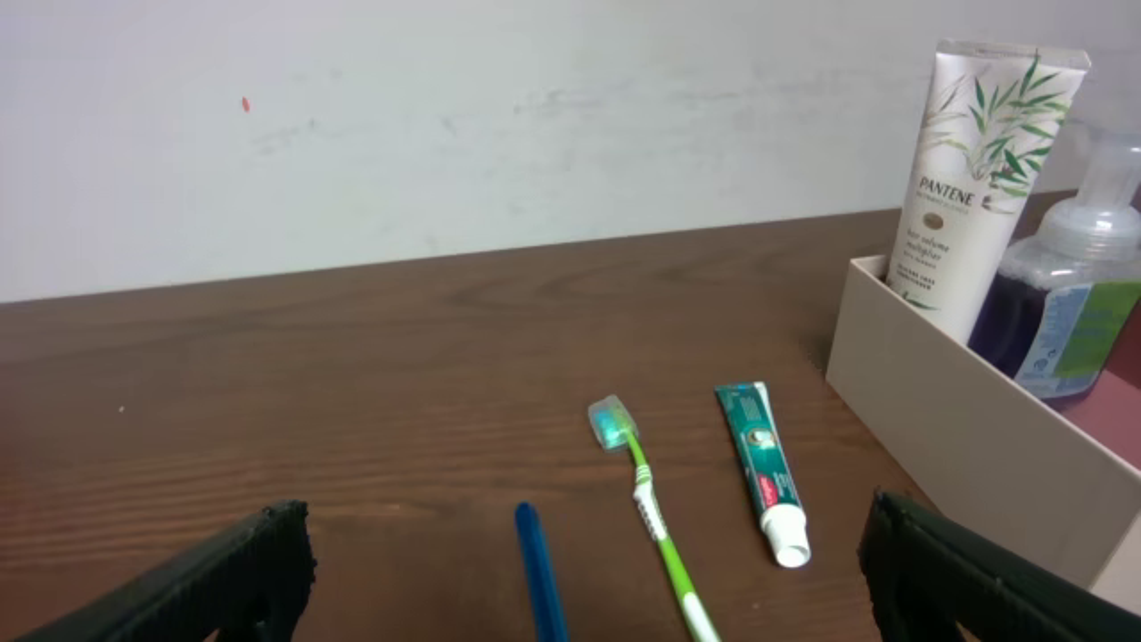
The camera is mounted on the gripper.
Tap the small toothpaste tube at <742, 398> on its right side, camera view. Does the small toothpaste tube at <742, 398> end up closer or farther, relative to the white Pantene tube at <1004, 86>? Farther.
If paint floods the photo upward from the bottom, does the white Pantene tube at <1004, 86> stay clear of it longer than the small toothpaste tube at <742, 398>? Yes.
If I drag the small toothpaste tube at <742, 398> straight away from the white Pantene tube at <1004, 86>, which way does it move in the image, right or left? Left.
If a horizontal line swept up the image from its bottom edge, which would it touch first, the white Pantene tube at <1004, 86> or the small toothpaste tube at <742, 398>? The small toothpaste tube.
